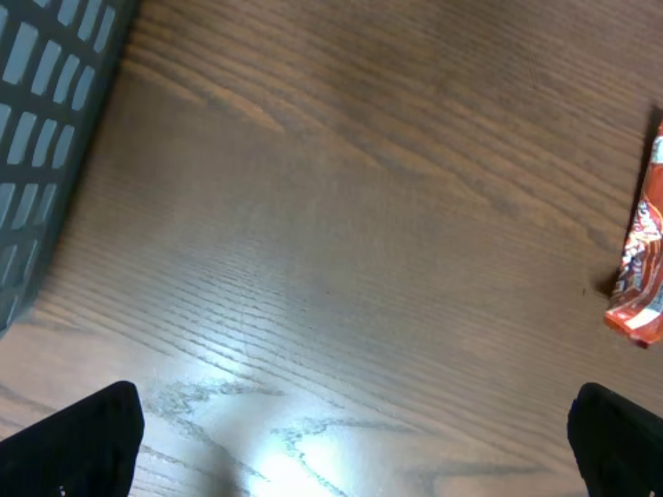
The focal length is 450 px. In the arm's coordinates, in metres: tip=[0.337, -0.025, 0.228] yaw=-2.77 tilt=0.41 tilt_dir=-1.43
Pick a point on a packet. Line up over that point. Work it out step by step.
Packet: pixel (659, 242)
Going straight down, the gripper lands at: (319, 275)
Offset right in the image ≈ 0.247 m
Offset up in the image ≈ 0.029 m
Image right, in the arm's axes = (cos(yaw), sin(yaw)) = (cos(-2.77), sin(-2.77)) = (-0.932, -0.363)
Image up, in the arm's axes = (-sin(yaw), cos(yaw)) = (0.363, -0.932)
Move = offset right * image right + offset up * image up = 0.247 * (-0.932, -0.363) + 0.029 * (0.363, -0.932) = (-0.220, -0.117) m
Target = tip + move = (0.337, -0.025) + (-0.220, -0.117) = (0.117, -0.142) m
Distance to move = sqrt((-0.220)^2 + (-0.117)^2) = 0.249 m
Lined up already (within 0.02 m)? 0.249 >= 0.02, so no
